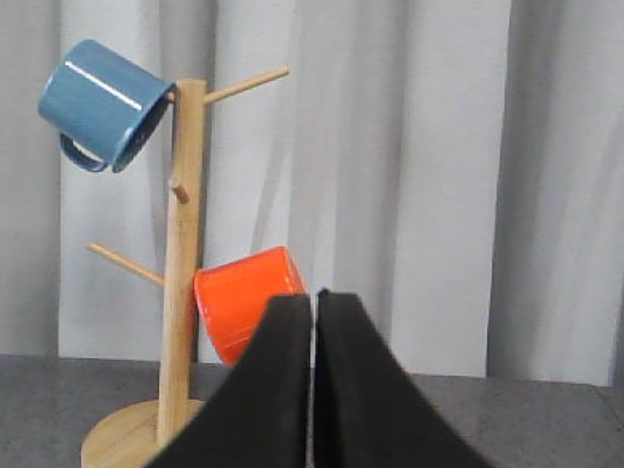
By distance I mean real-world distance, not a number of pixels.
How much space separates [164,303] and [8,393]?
203mm

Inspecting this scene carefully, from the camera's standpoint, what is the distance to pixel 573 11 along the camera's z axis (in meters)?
0.671

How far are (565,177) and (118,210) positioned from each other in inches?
16.09

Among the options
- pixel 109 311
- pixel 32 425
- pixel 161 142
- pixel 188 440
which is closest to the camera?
pixel 188 440

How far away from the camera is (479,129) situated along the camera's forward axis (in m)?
0.692

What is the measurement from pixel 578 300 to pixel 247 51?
0.387 metres

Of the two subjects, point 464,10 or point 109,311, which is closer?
point 464,10

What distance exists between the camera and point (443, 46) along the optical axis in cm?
67.2

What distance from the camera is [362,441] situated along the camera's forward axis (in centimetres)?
7.7

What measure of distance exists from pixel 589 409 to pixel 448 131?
0.934 ft

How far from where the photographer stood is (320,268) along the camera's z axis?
2.421ft

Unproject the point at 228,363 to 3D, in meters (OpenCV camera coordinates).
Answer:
(-0.059, 0.091, 0.567)

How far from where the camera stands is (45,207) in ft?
2.384

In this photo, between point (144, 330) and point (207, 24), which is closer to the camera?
point (207, 24)

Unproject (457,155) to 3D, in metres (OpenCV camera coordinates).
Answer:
(0.131, -0.071, 0.700)

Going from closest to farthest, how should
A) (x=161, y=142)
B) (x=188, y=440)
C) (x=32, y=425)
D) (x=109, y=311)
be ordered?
(x=188, y=440) < (x=32, y=425) < (x=161, y=142) < (x=109, y=311)

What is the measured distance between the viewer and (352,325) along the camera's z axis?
4.03 inches

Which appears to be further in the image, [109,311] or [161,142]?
[109,311]

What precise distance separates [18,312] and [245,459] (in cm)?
73.5

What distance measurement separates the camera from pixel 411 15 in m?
0.671

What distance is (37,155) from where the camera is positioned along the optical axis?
28.00 inches

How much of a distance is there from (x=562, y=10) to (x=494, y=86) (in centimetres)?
8.9

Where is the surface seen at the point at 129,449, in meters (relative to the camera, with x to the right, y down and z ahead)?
(-0.135, 0.159, 0.603)
